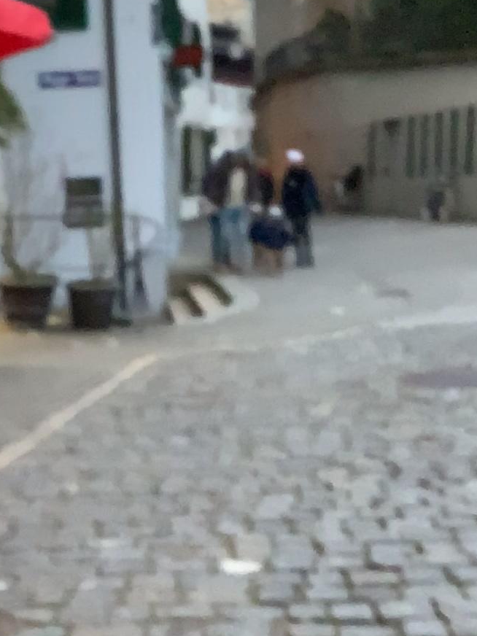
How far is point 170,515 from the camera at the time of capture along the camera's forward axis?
4198mm

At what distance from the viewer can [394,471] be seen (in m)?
4.71

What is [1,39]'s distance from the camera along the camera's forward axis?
449cm

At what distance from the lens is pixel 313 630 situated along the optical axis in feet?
10.4

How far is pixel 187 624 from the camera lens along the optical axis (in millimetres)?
3226
